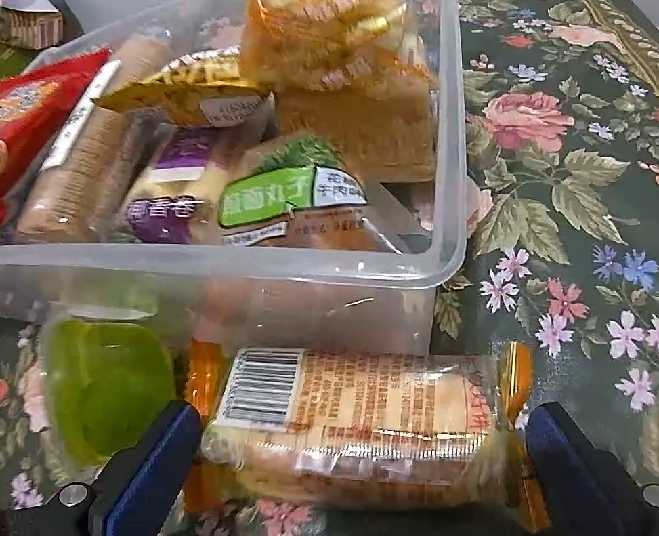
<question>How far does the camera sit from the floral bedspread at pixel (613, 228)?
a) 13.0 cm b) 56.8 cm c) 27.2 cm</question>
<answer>a</answer>
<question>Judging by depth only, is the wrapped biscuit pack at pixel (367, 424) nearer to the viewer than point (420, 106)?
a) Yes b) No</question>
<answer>a</answer>
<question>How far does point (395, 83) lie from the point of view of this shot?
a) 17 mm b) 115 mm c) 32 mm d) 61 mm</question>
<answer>b</answer>
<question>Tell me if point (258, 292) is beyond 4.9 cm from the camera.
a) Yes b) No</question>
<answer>a</answer>
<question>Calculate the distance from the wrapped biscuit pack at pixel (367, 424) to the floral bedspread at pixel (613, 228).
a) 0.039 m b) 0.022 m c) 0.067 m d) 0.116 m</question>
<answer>d</answer>
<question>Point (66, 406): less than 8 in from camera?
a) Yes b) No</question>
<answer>a</answer>
